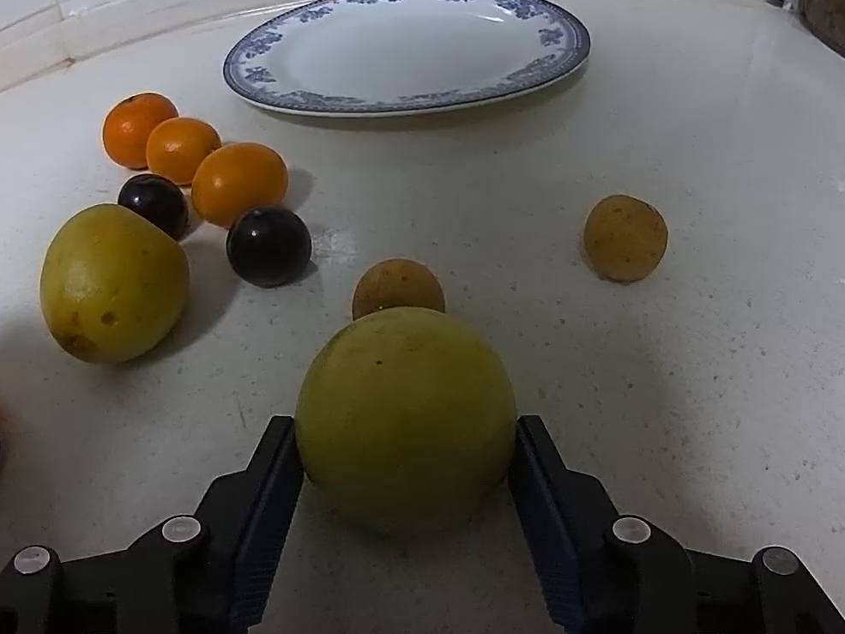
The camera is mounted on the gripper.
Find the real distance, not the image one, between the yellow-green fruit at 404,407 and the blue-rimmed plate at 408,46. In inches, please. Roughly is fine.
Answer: roughly 10 inches
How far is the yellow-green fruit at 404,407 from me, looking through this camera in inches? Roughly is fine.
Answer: roughly 4 inches
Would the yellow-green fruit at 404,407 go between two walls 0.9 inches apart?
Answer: nope
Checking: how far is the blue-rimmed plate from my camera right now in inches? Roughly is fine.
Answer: roughly 12 inches
